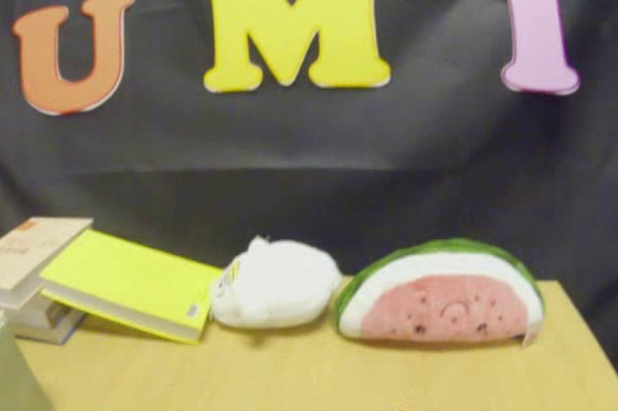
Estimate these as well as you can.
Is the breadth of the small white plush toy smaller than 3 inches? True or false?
False
